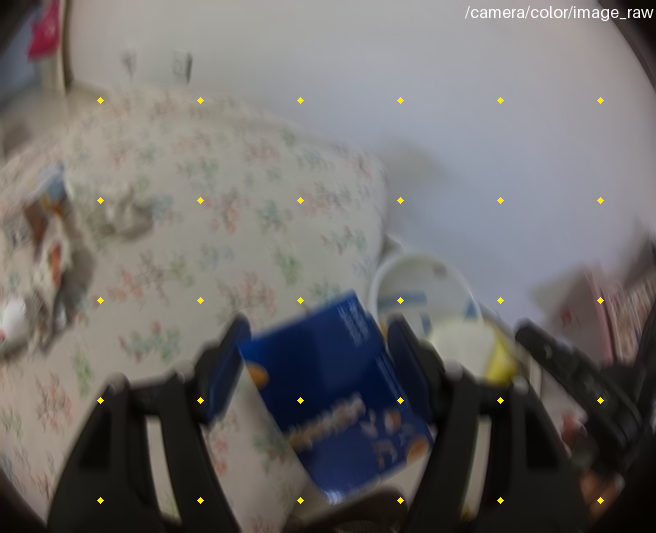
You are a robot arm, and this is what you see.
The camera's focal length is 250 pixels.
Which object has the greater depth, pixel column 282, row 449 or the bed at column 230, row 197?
the bed at column 230, row 197

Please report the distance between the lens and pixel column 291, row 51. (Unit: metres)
Roughly 0.417 meters.

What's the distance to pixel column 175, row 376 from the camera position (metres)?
Approximately 0.066 meters.

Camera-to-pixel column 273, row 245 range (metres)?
About 0.241 meters.

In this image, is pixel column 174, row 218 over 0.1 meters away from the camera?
Yep.

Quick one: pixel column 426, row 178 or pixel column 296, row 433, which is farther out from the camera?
Pixel column 426, row 178 sits farther back.

